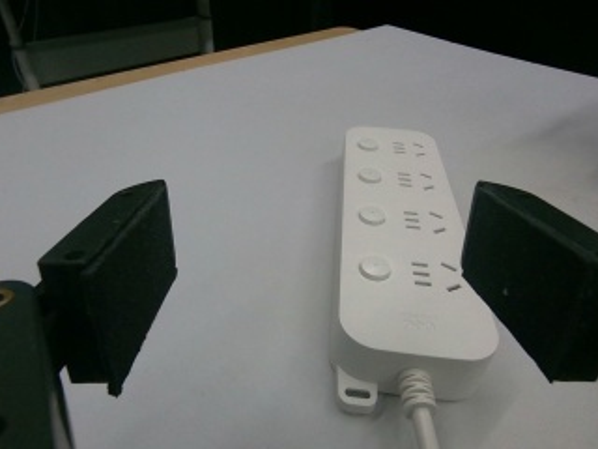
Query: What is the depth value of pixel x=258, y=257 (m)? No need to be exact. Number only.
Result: 0.24
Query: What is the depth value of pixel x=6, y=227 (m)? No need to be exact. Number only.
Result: 0.26
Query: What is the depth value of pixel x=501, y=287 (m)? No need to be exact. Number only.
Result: 0.10
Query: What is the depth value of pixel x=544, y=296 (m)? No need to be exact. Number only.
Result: 0.08
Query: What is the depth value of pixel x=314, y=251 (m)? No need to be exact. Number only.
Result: 0.25
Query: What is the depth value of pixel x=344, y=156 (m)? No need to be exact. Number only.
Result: 0.29
